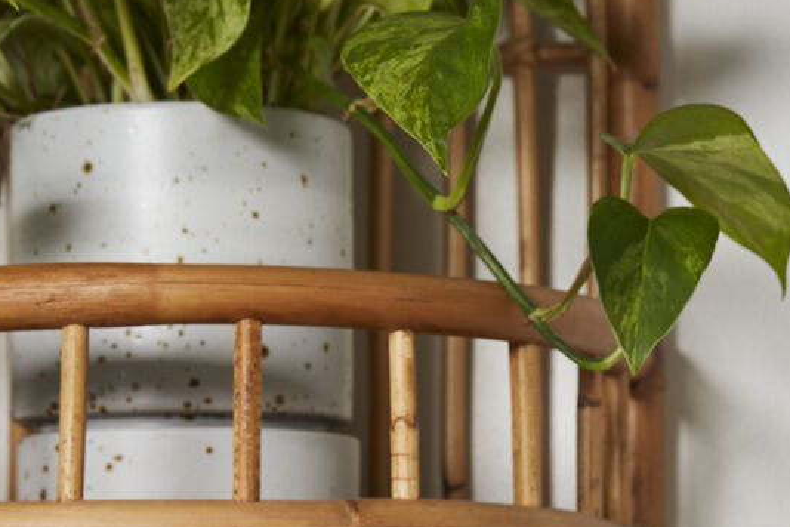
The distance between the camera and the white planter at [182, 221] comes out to 100.4 centimetres.
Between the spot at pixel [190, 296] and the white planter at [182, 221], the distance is 8.3 centimetres.
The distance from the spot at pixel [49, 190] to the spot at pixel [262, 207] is 7.9 centimetres.
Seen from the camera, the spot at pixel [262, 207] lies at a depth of 101.4 centimetres.
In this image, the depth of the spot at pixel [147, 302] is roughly 93.1 centimetres.
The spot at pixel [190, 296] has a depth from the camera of 93.0 centimetres.
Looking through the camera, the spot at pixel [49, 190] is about 102.2 centimetres away.
